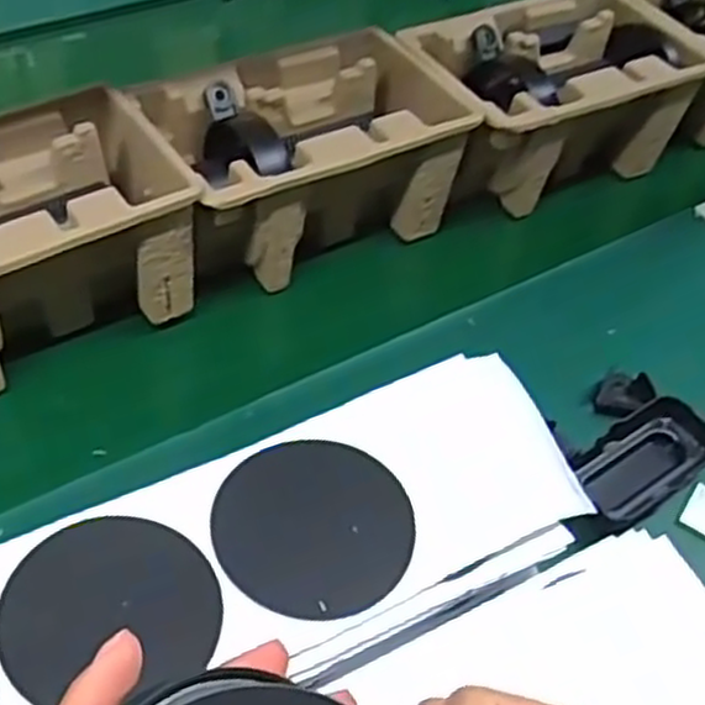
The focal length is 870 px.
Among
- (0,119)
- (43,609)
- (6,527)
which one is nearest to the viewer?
(43,609)

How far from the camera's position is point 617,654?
17.19 inches

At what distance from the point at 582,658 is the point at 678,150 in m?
0.557

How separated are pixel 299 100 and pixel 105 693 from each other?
55.3cm

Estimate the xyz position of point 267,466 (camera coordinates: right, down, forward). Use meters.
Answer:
(-0.042, 0.056, 0.425)

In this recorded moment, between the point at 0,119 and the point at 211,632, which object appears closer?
the point at 211,632

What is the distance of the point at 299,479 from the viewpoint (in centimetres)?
42.5

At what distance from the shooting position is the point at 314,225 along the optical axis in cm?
64.3

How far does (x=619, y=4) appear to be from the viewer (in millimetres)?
792

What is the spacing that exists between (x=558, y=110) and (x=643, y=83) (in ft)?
0.297

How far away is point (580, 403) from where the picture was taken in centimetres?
60.7

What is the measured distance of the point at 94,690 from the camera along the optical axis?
199 mm

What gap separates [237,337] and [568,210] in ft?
1.092

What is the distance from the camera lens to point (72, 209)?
52.0 centimetres

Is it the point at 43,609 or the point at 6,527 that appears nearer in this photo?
the point at 43,609

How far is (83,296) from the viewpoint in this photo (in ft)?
1.910

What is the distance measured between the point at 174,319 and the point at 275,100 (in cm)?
17.8

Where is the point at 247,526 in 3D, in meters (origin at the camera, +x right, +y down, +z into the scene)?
(-0.049, 0.082, 0.403)

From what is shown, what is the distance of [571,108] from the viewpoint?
666mm

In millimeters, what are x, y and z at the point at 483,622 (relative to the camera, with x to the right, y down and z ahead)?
(70, 147, 469)

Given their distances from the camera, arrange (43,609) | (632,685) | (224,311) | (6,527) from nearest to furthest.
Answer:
(43,609) → (632,685) → (6,527) → (224,311)

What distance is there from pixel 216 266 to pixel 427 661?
317 millimetres

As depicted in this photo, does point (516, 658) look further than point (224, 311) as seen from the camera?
No
